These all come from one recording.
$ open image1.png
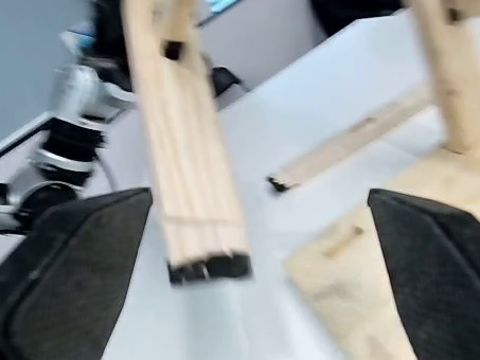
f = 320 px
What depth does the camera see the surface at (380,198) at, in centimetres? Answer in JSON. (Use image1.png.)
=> {"result_cm": 9.3}
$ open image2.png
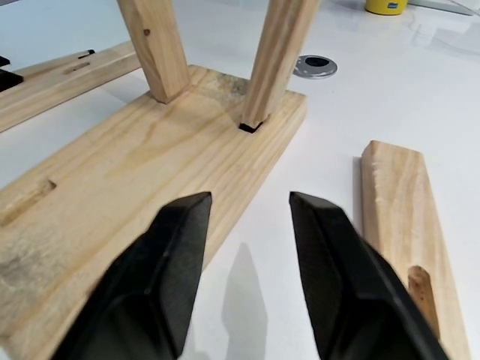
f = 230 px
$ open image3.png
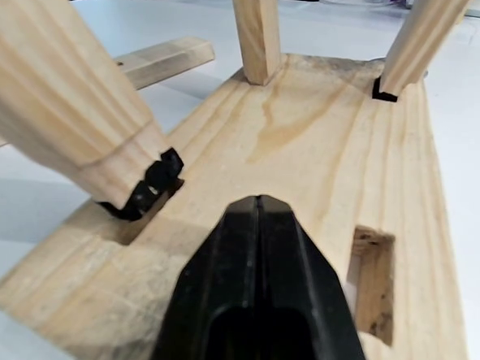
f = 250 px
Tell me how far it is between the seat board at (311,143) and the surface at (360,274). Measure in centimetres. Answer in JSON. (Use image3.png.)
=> {"result_cm": 7.0}
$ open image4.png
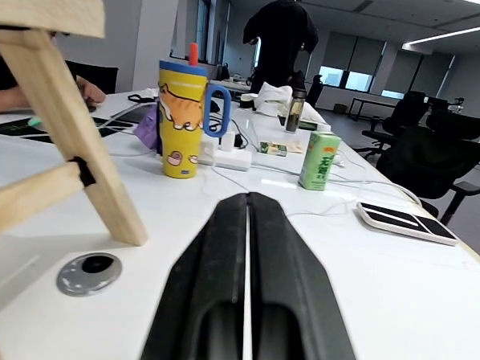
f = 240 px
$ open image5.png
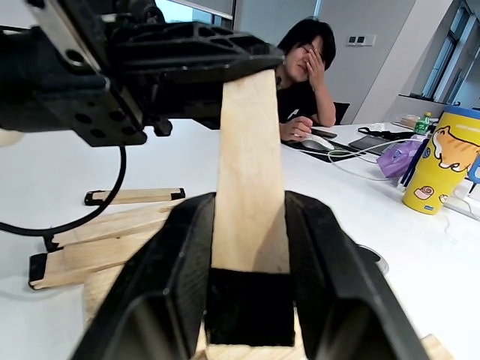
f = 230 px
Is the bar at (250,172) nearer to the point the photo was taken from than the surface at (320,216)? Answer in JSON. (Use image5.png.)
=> {"result": false}
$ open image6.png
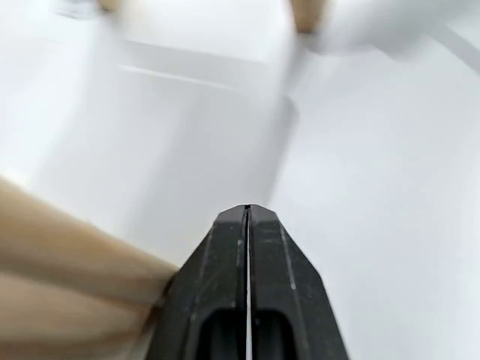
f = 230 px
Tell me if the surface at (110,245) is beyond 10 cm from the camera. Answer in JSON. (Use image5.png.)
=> {"result": true}
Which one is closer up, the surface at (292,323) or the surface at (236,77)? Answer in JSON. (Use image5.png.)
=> {"result": "surface at (292,323)"}
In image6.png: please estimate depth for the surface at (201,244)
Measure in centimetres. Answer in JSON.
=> {"result_cm": 6.6}
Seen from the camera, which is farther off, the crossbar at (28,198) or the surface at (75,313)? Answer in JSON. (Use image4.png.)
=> {"result": "surface at (75,313)"}
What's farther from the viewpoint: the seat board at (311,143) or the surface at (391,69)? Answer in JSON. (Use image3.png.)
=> {"result": "surface at (391,69)"}
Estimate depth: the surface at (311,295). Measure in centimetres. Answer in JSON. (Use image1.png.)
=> {"result_cm": 23.4}
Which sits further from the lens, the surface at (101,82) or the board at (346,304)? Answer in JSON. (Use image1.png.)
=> {"result": "surface at (101,82)"}
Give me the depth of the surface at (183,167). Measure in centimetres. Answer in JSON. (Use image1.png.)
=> {"result_cm": 17.0}
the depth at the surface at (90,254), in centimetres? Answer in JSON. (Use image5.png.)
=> {"result_cm": 21.8}
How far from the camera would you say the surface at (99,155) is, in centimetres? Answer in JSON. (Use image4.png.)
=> {"result_cm": 22.0}
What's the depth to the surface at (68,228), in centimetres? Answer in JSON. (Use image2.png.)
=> {"result_cm": 12.8}
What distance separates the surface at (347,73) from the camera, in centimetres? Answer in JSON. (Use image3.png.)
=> {"result_cm": 19.3}
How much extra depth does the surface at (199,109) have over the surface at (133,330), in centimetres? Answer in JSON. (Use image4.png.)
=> {"result_cm": 25.9}
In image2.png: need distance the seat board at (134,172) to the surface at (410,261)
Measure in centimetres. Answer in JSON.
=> {"result_cm": 17.0}
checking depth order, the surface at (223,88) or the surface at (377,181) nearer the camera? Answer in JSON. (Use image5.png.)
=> {"result": "surface at (223,88)"}
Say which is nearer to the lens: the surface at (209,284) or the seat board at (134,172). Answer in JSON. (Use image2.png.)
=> {"result": "surface at (209,284)"}
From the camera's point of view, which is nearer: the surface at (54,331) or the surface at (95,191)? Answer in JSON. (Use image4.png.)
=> {"result": "surface at (54,331)"}
